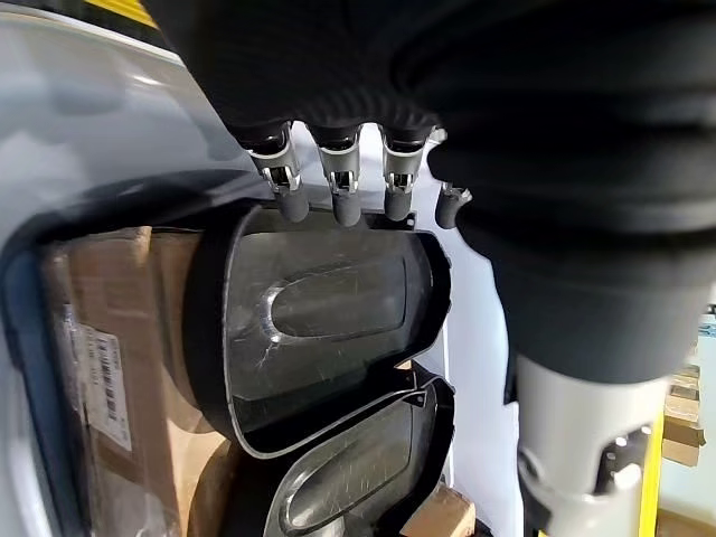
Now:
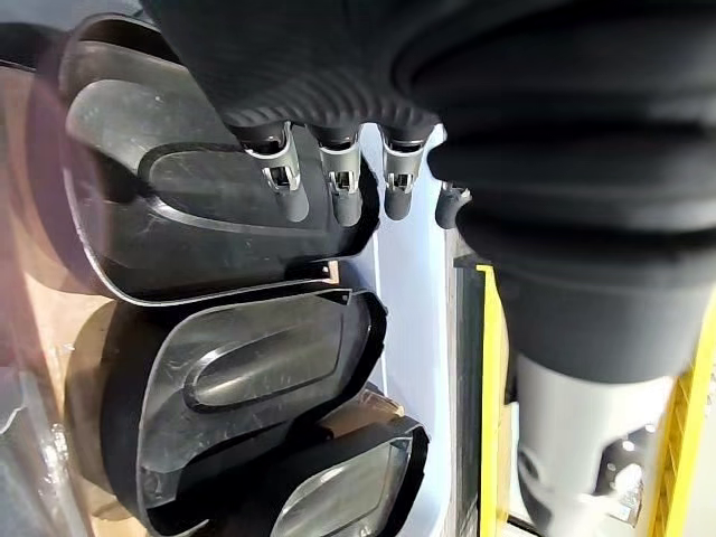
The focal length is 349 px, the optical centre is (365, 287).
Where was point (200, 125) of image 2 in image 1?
[310, 255]
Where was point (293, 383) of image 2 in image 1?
[372, 487]
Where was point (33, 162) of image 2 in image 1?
[188, 329]
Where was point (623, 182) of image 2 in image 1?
on the gripper
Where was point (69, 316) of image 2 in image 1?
[198, 451]
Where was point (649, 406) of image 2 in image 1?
on the gripper
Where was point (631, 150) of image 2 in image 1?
on the gripper
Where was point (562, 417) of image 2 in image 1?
on the gripper
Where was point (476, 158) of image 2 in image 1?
on the gripper
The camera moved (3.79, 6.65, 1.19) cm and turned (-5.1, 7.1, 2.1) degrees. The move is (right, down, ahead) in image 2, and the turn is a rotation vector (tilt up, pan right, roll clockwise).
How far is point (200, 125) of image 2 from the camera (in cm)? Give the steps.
Match in image 1: (310, 255)
Lens distortion: small
Without the rotation = (310, 255) rotated by (5.1, -7.1, -2.1) degrees = (262, 225)
Parallax in y = 225 - 125 = 100 px
Pixels from centre = 225 - 287 = -62 px
Depth = (focal length * move down - pixels from centre * move ahead) / parallax = (349 * 6.65 - (-62) * 1.19) / 100 = (2320.85 - (-73.78)) / 100 = 2394.63 / 100 = 23.9 cm
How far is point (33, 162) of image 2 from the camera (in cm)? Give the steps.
Match in image 1: (188, 329)
Lens distortion: small
Without the rotation = (188, 329) rotated by (5.1, -7.1, -2.1) degrees = (133, 307)
Parallax in y = 307 - 162 = 145 px
Pixels from centre = 307 - 287 = 20 px
Depth = (focal length * move down - pixels from centre * move ahead) / parallax = (349 * 6.65 - 20 * 1.19) / 145 = (2320.85 - 23.8) / 145 = 2297.05 / 145 = 15.8 cm
